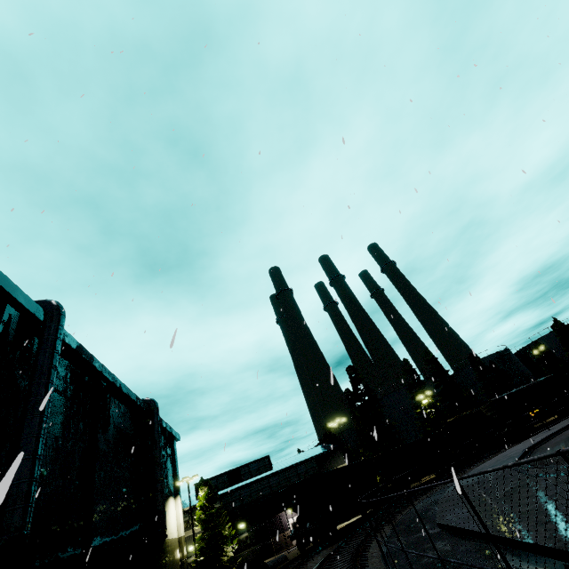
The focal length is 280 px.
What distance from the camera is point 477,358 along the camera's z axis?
55.2 meters

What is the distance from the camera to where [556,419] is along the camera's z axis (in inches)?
1590

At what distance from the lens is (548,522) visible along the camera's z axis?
25.0 ft

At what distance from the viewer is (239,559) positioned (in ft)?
98.6

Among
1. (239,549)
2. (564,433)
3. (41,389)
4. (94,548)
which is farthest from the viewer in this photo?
(239,549)

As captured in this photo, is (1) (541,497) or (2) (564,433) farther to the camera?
(2) (564,433)

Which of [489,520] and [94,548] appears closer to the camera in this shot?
[489,520]

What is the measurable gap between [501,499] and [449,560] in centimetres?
1055

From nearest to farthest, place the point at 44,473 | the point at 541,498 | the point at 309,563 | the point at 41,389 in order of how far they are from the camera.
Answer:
the point at 541,498
the point at 41,389
the point at 44,473
the point at 309,563

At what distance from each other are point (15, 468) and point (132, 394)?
97.3ft

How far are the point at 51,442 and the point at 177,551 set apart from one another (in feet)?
79.2

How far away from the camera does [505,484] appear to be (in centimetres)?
1440

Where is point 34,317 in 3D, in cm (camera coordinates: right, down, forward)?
(-1365, 182, 1552)

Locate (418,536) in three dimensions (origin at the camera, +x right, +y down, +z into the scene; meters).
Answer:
(6.19, 11.66, 13.16)

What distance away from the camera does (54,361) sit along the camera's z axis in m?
14.4

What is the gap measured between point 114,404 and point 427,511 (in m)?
24.7

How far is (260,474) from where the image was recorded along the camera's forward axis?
4038 cm

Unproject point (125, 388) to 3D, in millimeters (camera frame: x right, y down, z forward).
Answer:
(-13832, 9105, 24797)

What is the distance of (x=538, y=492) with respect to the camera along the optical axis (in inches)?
421

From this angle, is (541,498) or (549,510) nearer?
(549,510)

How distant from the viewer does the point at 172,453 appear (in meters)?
36.2

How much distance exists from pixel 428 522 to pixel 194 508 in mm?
30951

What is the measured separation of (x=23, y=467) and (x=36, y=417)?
1.94 meters
